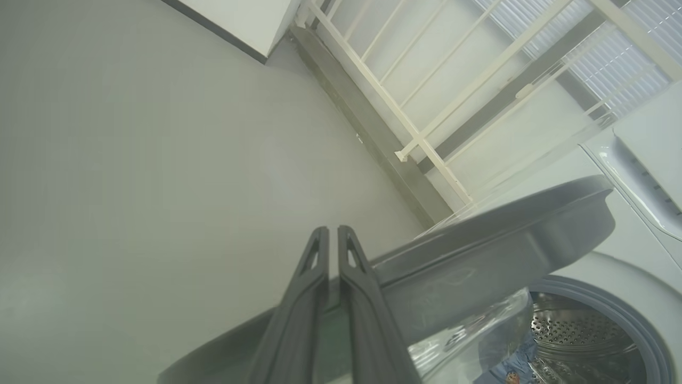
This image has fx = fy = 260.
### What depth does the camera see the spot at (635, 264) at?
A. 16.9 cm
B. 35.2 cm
B. 35.2 cm

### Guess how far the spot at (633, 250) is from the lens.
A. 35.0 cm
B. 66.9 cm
A. 35.0 cm

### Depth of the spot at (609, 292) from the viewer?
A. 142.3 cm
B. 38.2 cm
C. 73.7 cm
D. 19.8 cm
B. 38.2 cm

